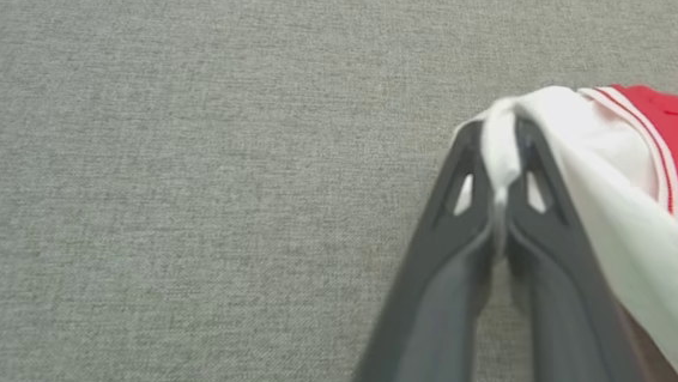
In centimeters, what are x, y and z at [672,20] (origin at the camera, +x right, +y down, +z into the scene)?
(17.5, -8.9, 27.4)

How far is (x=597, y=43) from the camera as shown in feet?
0.85

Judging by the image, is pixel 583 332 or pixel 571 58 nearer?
pixel 583 332

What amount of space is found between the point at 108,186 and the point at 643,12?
0.26 meters

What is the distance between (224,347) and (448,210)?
12.6cm

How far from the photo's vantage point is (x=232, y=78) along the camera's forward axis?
0.24m

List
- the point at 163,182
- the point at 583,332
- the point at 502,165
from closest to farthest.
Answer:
1. the point at 583,332
2. the point at 502,165
3. the point at 163,182

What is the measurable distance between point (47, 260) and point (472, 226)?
0.17 meters

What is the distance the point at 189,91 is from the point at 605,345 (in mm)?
203

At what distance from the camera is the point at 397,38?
0.839 ft

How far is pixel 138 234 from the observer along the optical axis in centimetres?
20.9

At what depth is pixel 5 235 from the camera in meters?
0.21

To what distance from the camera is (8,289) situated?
201 mm

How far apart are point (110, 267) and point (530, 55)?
18.3cm

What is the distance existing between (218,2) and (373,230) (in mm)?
128

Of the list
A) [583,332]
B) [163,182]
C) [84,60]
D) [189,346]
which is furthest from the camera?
[84,60]

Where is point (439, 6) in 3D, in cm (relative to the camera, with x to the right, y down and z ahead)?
(4.7, -8.8, 26.9)

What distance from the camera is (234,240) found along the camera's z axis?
0.683 feet

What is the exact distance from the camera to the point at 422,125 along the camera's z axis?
232mm

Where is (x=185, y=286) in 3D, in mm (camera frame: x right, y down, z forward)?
(-45, 28, 201)

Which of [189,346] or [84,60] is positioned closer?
[189,346]

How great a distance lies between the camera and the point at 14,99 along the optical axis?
23.7cm

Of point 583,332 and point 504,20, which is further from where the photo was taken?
point 504,20
